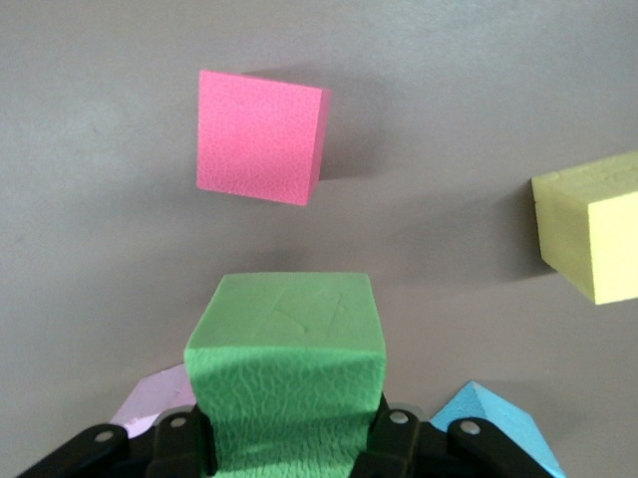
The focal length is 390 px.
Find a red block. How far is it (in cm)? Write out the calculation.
Position in the image: (261, 136)
Opposite edges: (248, 196), (266, 80)
Apparent size = √((266 - 248)² + (196 - 80)²) = 117 px
Actual size ≈ 5.7 cm
Depth = focal length × actual size / apparent size = 390 × 5.7 / 117 = 19.0 cm
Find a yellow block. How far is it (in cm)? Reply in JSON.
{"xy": [593, 227], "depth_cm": 19.1}
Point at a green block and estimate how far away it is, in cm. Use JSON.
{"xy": [284, 363], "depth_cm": 10.9}
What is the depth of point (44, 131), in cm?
26.0
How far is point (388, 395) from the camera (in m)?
0.315
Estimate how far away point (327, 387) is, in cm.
11.1
